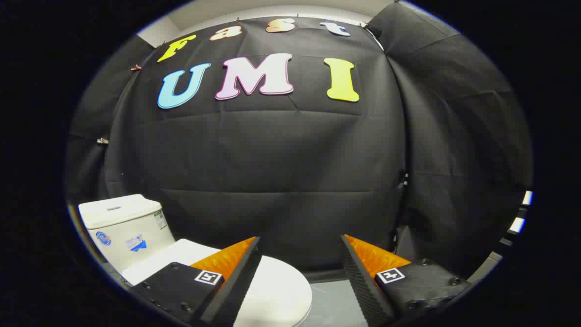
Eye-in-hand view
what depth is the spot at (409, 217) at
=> About 64.0 cm
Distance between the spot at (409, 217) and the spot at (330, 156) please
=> About 57.9 cm
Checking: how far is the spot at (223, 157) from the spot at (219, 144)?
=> About 6.9 cm
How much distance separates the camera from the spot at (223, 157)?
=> About 64.6 cm
